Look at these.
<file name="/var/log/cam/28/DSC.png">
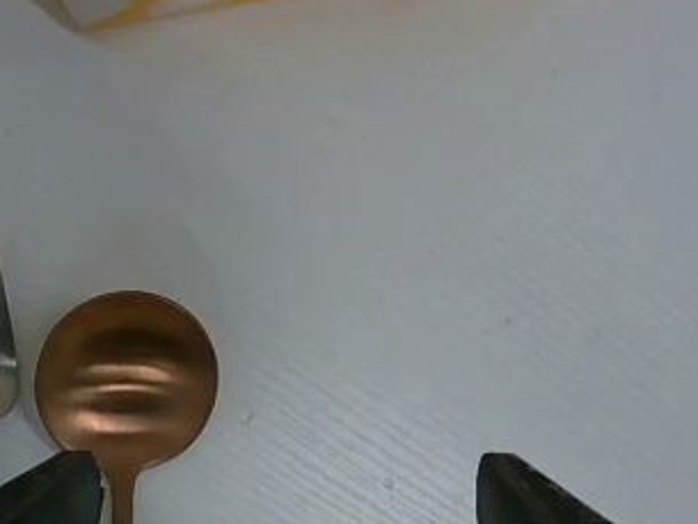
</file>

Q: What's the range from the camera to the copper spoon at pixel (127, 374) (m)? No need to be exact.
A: 0.23 meters or so.
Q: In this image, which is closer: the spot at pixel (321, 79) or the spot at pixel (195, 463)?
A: The spot at pixel (195, 463) is in front.
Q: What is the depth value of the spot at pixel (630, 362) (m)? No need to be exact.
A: Somewhere near 0.30 meters.
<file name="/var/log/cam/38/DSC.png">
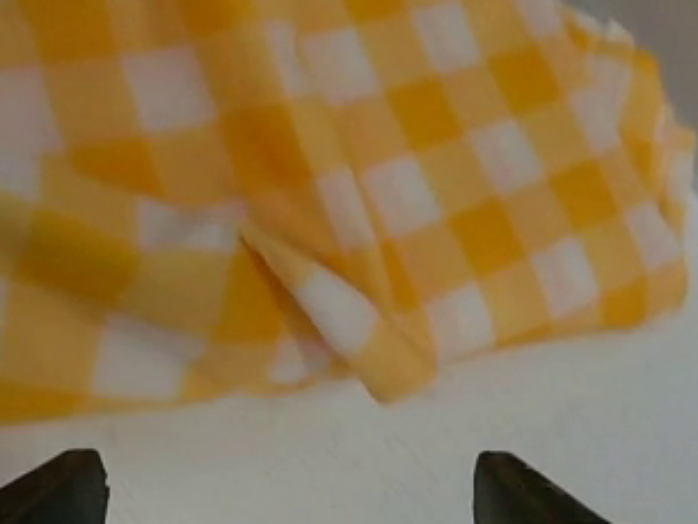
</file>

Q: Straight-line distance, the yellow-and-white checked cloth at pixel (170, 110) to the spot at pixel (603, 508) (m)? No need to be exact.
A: roughly 0.22 meters
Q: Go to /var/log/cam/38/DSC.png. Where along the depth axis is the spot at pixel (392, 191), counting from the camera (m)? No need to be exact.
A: It's 0.35 meters away.
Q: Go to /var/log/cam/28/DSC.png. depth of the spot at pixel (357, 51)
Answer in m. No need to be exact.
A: Its depth is about 0.31 meters.
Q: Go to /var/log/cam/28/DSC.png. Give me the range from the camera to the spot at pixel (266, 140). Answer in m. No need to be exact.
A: I'd estimate 0.29 meters.
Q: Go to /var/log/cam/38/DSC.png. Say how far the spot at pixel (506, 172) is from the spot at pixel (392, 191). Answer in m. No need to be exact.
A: They're about 0.05 meters apart.
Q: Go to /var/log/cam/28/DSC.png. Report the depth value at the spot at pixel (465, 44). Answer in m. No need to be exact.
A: Somewhere near 0.32 meters.
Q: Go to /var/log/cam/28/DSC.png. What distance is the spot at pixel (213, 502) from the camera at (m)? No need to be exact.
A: I'd say 0.25 meters.
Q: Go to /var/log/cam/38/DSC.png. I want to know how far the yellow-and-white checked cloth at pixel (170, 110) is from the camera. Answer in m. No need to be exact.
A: Its depth is about 0.31 meters.
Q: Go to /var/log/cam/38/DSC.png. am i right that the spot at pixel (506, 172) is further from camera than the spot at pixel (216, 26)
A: Yes
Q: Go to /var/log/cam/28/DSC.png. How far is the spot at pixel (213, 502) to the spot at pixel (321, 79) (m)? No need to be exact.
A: My estimate is 0.14 meters.
